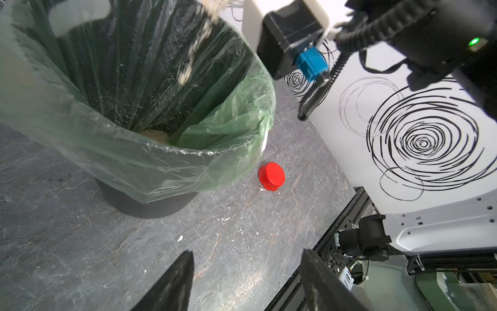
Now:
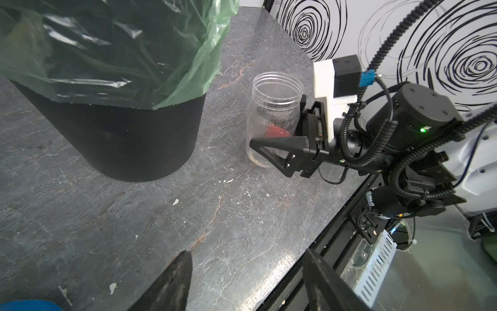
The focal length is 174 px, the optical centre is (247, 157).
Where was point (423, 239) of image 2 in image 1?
[373, 275]
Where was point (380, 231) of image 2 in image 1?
[342, 268]
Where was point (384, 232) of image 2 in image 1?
[345, 268]
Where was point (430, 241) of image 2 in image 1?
[378, 277]
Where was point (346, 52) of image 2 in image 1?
[330, 106]
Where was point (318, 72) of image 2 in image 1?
moved
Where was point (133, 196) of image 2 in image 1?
[144, 232]
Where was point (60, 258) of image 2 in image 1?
[77, 292]
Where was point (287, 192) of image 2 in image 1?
[273, 231]
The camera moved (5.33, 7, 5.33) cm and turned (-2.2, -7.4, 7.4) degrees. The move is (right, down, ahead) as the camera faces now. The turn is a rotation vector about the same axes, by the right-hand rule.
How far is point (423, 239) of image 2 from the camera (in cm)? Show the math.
Match in image 1: (373, 275)
Lens distortion: small, but non-square pixels can throw off triangulation
Depth by eye ≈ 42.6 cm
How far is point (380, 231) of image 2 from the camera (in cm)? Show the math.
Match in image 1: (342, 268)
Lens distortion: small, but non-square pixels can throw off triangulation
Depth by eye ≈ 38.3 cm
